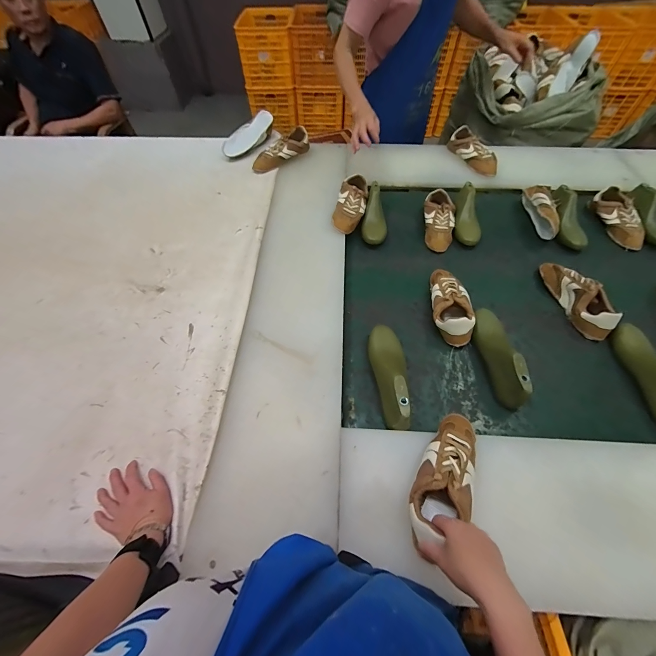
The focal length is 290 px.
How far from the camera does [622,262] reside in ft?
2.80

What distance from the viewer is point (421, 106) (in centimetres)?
113.6

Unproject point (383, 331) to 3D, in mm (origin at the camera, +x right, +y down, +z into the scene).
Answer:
(130, 9, 682)

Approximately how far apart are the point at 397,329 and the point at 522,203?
2.307 feet

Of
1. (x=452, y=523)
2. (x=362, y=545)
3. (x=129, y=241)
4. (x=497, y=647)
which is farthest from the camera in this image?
(x=129, y=241)

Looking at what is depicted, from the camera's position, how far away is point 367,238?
2.840 feet

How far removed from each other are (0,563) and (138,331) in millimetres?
440

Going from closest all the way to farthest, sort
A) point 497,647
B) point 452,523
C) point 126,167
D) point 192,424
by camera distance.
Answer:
point 497,647 → point 452,523 → point 192,424 → point 126,167

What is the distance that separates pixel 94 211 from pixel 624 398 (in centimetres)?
150.6

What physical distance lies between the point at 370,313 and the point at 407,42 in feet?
3.08

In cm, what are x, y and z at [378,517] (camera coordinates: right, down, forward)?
(8.1, 30.5, 46.9)

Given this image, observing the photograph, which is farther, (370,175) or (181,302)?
(370,175)

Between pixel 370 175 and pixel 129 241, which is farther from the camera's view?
pixel 370 175

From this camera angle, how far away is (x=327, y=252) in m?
0.79

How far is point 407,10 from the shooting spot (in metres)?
0.89

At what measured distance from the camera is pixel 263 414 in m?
0.57

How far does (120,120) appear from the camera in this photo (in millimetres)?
1597

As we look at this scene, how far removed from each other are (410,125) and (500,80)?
1.419 ft

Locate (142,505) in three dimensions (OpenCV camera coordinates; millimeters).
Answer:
(-299, 287, 470)

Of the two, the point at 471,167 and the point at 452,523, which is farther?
the point at 471,167

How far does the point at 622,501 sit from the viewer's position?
19.17 inches

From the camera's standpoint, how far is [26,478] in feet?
1.73

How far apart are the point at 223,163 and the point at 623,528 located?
1368 millimetres
